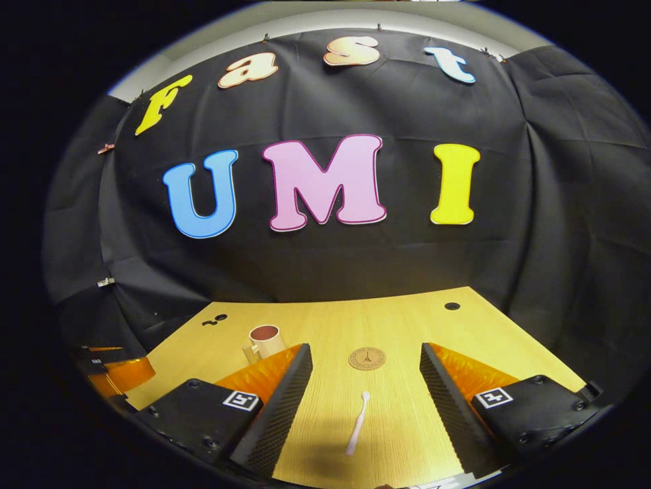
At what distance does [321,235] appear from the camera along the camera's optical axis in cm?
68.1

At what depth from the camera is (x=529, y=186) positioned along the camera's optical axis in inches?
21.48

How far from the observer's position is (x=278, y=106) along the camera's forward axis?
540mm

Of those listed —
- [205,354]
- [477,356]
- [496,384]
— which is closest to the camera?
[496,384]

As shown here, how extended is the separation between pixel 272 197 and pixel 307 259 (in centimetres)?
25.0

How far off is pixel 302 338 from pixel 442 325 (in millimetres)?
395

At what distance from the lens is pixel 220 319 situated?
69.9 cm

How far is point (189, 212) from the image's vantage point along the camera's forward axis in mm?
653

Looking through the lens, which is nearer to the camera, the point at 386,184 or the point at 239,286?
the point at 386,184

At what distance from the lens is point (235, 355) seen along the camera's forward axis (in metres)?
0.48

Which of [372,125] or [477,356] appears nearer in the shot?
[477,356]

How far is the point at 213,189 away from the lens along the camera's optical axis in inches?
24.70

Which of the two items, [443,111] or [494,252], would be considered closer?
[443,111]

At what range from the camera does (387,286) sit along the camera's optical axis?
73.8 centimetres

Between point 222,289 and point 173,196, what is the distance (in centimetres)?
45.8

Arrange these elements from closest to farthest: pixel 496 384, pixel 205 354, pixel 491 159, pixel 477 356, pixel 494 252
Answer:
pixel 496 384, pixel 477 356, pixel 205 354, pixel 491 159, pixel 494 252

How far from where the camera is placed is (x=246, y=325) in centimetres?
65.0

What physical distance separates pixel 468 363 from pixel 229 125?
801mm

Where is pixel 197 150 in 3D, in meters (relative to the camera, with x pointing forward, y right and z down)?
(0.587, -0.448, -0.358)

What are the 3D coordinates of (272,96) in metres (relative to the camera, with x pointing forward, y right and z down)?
(0.527, -0.189, -0.527)

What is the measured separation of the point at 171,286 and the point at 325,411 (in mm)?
845

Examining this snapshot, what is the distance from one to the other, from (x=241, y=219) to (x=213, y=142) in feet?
1.03

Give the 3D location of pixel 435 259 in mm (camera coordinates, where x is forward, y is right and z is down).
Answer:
(690, 380, 59)
